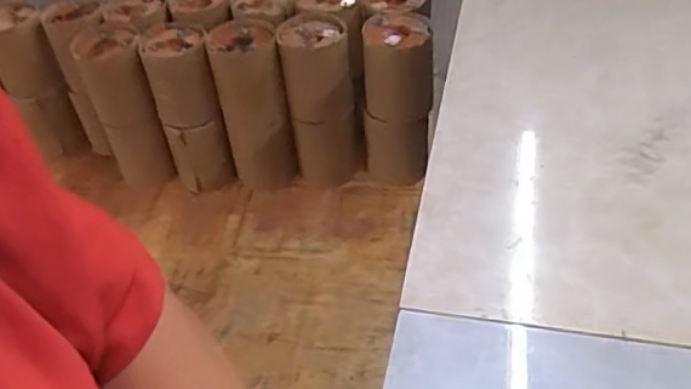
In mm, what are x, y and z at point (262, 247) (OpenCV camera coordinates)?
(-106, 68, 877)

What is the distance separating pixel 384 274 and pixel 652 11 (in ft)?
1.347

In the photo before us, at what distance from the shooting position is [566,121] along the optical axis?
1.967 ft

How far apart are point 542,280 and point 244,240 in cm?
49.3

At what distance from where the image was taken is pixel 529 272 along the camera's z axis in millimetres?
482

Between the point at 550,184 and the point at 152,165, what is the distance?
0.589 meters

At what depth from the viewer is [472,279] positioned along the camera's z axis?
1.580 ft

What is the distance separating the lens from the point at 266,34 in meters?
0.858

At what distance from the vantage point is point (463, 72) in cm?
66.3

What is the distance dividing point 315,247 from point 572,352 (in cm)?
47.7

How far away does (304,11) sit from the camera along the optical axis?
0.871m

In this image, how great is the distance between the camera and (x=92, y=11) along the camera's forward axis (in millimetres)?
933

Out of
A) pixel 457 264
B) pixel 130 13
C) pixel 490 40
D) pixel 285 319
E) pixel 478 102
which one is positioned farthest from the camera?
pixel 130 13

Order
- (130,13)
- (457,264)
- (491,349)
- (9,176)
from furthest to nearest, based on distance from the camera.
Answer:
1. (130,13)
2. (457,264)
3. (491,349)
4. (9,176)

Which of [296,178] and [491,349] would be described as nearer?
[491,349]

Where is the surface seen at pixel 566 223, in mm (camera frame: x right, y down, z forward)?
(164, 22, 512)

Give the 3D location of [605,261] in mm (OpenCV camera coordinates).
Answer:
(181, 46, 482)

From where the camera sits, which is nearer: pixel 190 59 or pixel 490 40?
pixel 490 40

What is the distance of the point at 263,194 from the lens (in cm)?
95.7

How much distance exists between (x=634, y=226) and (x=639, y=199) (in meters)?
0.030

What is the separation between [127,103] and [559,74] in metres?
0.517

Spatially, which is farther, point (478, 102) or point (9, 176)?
point (478, 102)

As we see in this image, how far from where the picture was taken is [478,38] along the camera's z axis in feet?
2.328
